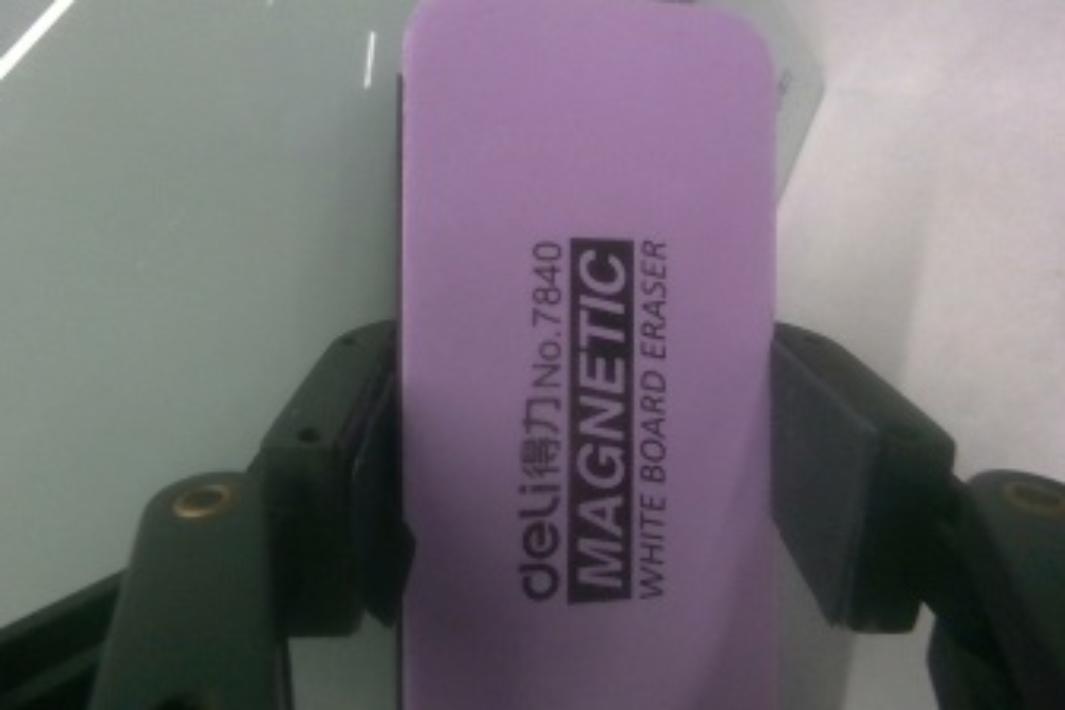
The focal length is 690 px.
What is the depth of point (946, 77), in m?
0.17
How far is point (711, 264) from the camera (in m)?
0.08
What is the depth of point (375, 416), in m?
0.07
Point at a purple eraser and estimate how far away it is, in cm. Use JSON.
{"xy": [591, 99], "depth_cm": 8.2}
